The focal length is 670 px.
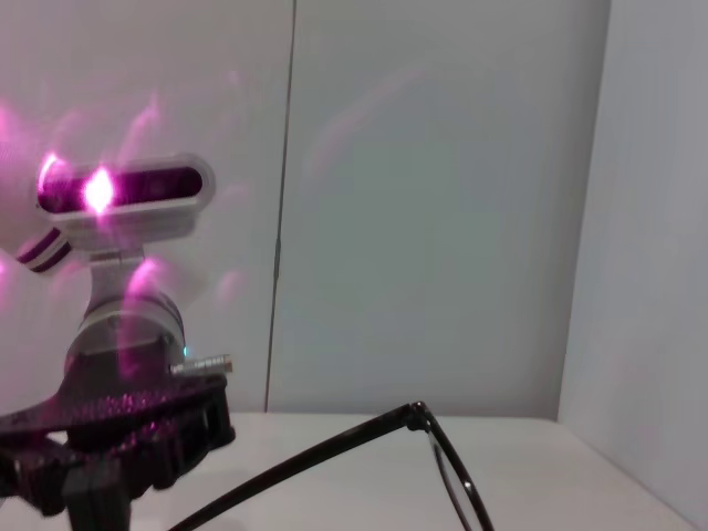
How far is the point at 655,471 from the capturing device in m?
0.687

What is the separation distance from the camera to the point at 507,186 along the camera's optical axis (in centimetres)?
81.8

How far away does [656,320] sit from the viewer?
2.269 feet

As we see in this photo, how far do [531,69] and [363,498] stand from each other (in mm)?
517

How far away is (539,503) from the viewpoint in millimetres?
651

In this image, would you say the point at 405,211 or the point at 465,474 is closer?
the point at 465,474

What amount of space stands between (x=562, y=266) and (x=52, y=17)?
0.641 metres

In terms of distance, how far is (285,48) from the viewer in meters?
0.726

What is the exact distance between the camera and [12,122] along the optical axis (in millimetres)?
686

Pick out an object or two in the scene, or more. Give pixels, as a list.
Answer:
- glasses (331,449)

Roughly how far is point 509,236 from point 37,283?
0.544m

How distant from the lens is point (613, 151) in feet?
2.558

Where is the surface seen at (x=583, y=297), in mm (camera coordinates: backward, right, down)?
(-832, 274, 37)

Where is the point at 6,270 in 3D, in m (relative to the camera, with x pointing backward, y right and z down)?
(-0.713, -0.374, 0.003)

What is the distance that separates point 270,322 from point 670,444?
0.442 m

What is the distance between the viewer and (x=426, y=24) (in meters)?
0.753

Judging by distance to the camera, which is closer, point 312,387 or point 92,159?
point 92,159

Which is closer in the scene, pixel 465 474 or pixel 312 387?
pixel 465 474
